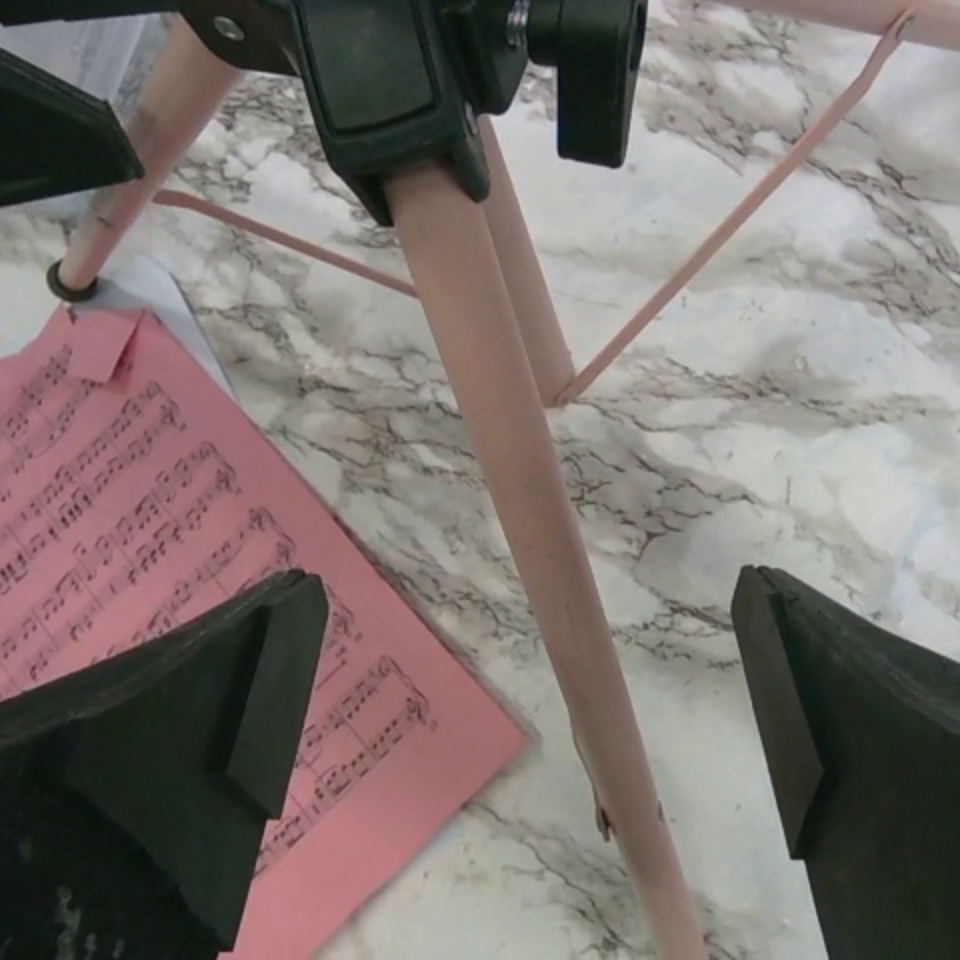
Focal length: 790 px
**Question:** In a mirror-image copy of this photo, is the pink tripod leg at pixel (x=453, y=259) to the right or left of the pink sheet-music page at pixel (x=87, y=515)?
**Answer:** Left

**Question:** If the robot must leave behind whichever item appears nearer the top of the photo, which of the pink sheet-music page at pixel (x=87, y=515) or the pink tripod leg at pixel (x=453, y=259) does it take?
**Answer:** The pink sheet-music page

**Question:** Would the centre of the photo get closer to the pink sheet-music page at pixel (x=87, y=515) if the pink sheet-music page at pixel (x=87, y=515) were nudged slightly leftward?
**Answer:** No

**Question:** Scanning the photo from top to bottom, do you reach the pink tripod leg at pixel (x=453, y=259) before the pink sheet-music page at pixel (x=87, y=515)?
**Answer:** Yes

